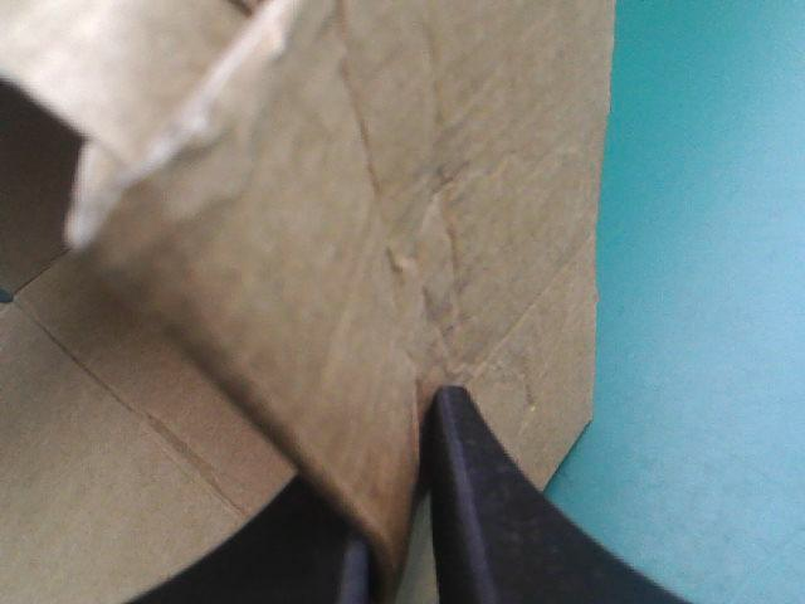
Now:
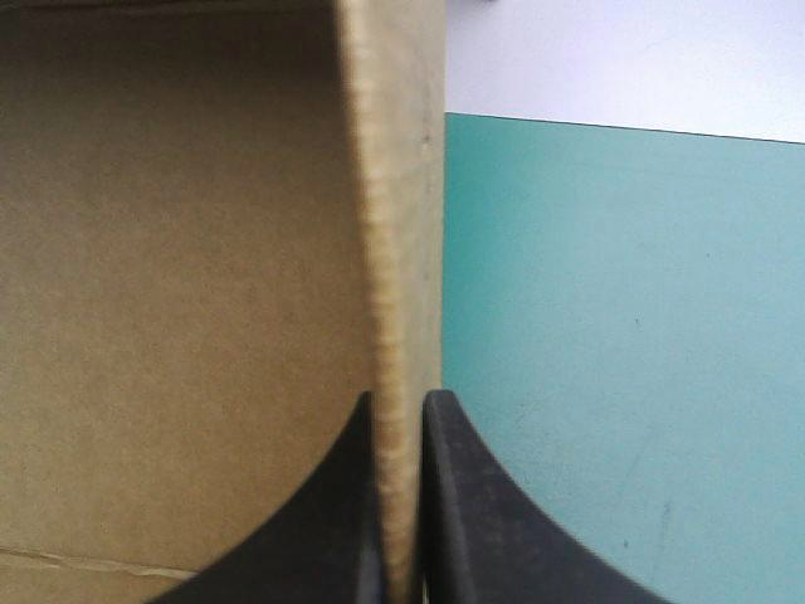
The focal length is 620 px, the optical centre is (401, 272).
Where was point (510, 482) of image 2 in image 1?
on the gripper
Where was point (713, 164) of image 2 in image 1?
out of view
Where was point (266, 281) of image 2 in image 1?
out of view
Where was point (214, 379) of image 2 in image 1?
out of view
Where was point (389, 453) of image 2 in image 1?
moved
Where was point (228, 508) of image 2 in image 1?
out of view
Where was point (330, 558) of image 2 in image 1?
on the gripper
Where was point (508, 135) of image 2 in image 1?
out of view
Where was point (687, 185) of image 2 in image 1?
out of view
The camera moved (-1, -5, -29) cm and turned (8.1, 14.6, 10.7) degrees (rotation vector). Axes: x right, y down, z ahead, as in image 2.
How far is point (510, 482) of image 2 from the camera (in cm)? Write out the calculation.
In image 1: it moves with the camera, so can't triangulate
Depth by eye ≈ 8.7 cm
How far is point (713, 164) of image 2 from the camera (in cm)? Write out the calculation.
In image 1: out of view, so can't triangulate
Depth by eye ≈ 57.4 cm
